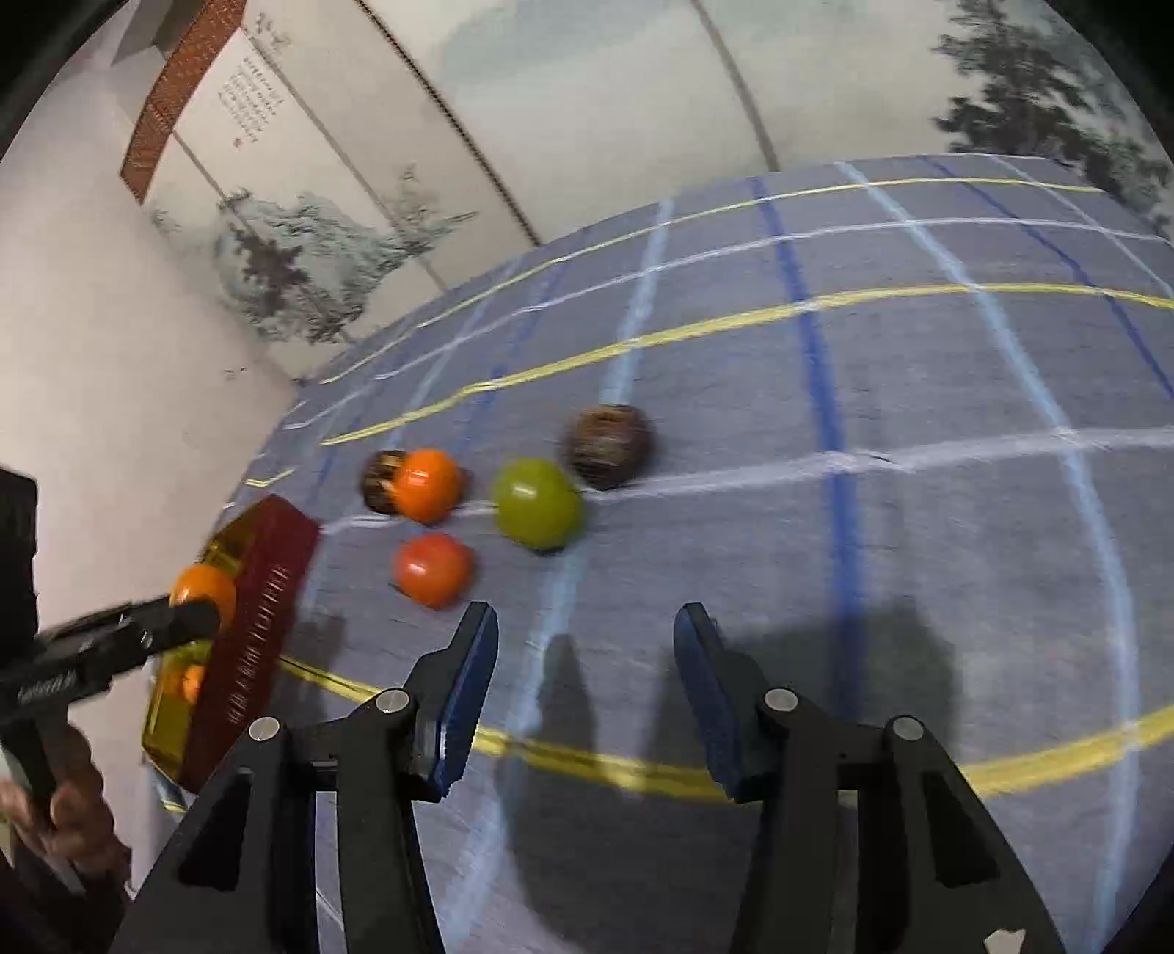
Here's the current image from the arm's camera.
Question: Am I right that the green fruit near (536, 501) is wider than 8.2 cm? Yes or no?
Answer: no

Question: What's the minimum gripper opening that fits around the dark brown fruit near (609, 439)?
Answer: 3.8 cm, roughly.

